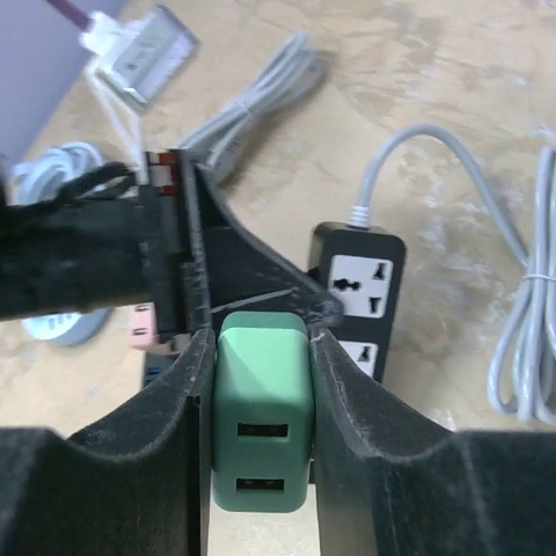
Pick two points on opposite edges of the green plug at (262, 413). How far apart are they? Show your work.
Physical size ~ 5.3 cm
Edge pixels: (262, 313), (262, 511)
Size in the image = 511 - 313 = 198 px
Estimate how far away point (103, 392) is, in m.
0.473
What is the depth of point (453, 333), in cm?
33.7
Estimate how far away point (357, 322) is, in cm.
28.5
